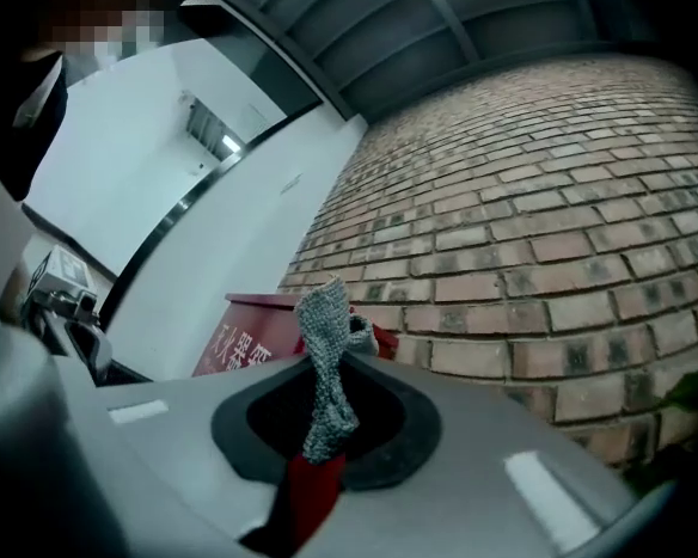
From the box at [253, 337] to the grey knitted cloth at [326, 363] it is 18.2 cm.
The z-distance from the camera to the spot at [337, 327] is 9.8 cm.
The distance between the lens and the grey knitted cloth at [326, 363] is 9.4 cm.
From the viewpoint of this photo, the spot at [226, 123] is 170.2 cm away.
